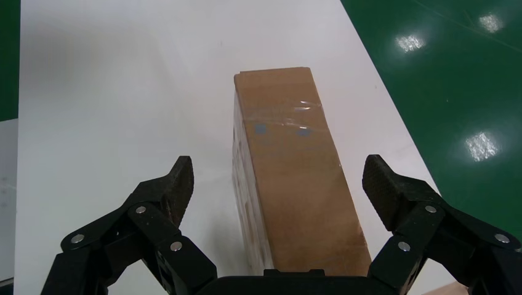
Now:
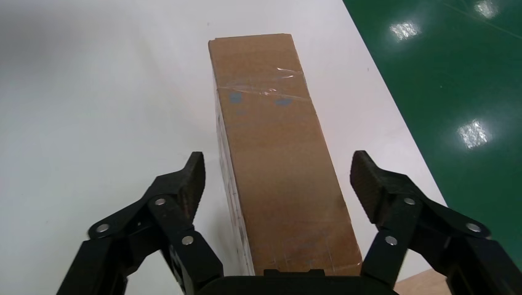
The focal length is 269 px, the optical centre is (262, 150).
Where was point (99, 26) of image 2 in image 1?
[119, 50]
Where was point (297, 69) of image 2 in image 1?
[316, 102]
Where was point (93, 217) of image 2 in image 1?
hidden
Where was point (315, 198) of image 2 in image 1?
[335, 221]
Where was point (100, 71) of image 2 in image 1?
[120, 92]
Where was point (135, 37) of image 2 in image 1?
[153, 59]
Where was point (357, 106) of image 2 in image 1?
[366, 123]
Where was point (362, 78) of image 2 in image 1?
[369, 96]
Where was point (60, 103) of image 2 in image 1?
[83, 123]
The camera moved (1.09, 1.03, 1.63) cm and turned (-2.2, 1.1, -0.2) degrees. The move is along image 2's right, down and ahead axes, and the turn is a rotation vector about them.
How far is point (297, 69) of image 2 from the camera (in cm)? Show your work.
In image 1: (316, 102)
Lens distortion: small
With the camera's turn undone = (316, 102) rotated by (2.2, -1.1, 0.2) degrees = (311, 92)
Shift in y = 92 - 69 = 23 px
Pixels from centre = 92 - 150 = -58 px
Depth = (focal length * move down - pixels from centre * move ahead) / shift = (269 * 1.03 - (-58) * 1.63) / 23 = (277.07 - (-94.54)) / 23 = 371.61 / 23 = 16.2 cm
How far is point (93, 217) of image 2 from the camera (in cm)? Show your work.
In image 1: hidden, so can't triangulate
Depth by eye ≈ 34.7 cm
